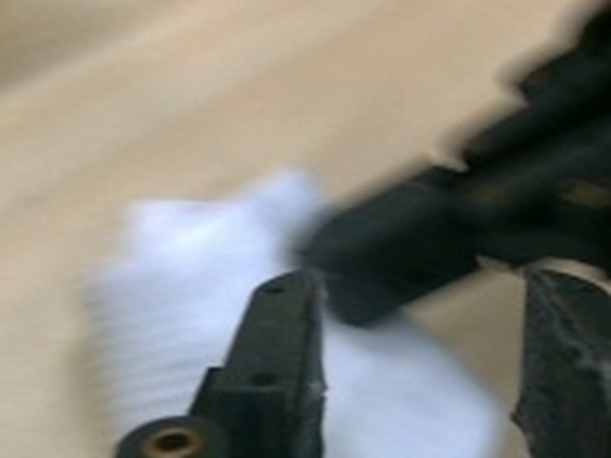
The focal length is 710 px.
Estimate the true distance between the surface at (375, 183) and the surface at (281, 99). -> about 4.4 cm
Estimate the true distance between the surface at (277, 391) and the surface at (489, 326). -> about 16.8 cm
Estimate the true distance between the surface at (167, 319) and the surface at (138, 167). -> about 7.8 cm
Find the distance between the surface at (138, 167) and the camera. -> about 21.7 cm
Which one is closer to the lens, the surface at (281, 99) or the surface at (167, 319), in this image? -> the surface at (167, 319)
Estimate how far from the lens the surface at (177, 375) is. -> about 14.5 cm
Find the depth of the surface at (375, 183). -> about 24.2 cm
